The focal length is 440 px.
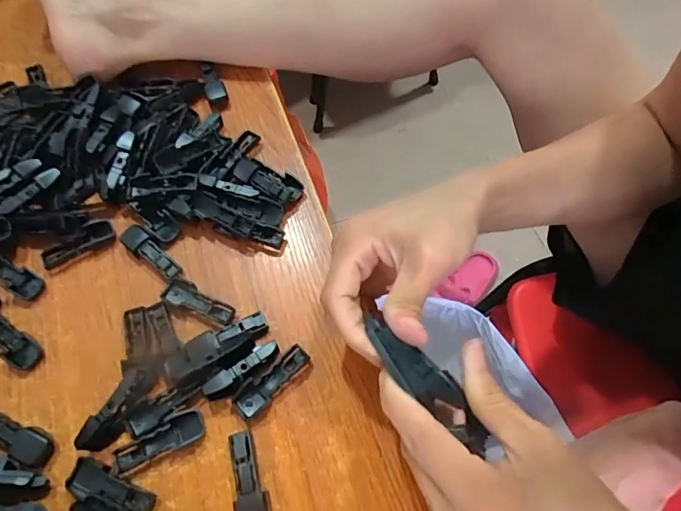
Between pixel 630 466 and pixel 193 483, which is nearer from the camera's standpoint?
pixel 193 483

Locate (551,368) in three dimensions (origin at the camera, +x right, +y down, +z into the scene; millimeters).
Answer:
(221, 118, 465)

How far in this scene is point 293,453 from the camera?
25.1 cm

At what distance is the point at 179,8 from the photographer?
1.179 ft

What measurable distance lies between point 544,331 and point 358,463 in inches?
12.04

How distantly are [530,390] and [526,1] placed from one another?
0.360 meters

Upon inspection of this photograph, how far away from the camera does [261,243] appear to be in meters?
0.307

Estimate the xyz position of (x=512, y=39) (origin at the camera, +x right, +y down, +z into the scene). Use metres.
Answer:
(0.130, -0.163, 0.334)

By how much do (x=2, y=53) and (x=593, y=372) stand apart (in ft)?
2.171

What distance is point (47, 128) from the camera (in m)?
0.345

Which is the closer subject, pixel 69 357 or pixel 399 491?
pixel 399 491

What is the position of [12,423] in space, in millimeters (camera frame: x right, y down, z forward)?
(-197, 101, 261)

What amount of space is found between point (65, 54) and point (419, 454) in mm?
400

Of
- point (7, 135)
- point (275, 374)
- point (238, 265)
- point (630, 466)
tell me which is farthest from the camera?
point (630, 466)

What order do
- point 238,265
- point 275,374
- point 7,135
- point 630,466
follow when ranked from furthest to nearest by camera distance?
point 630,466
point 7,135
point 238,265
point 275,374

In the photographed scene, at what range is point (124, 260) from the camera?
308 millimetres

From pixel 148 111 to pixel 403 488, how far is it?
330 millimetres

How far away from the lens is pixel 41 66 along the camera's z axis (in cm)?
39.3

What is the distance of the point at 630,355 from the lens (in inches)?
17.63

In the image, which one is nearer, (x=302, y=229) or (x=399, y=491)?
(x=399, y=491)

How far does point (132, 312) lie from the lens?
0.287 m

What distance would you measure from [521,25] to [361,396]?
0.966 feet

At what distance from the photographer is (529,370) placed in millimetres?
468
